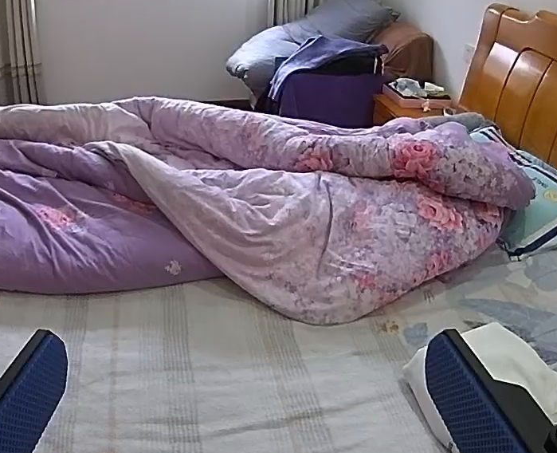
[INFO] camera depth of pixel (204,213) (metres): 1.11
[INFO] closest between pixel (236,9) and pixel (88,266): pixel (88,266)
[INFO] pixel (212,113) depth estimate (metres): 1.51
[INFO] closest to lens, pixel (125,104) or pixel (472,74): pixel (125,104)
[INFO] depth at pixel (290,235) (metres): 1.12
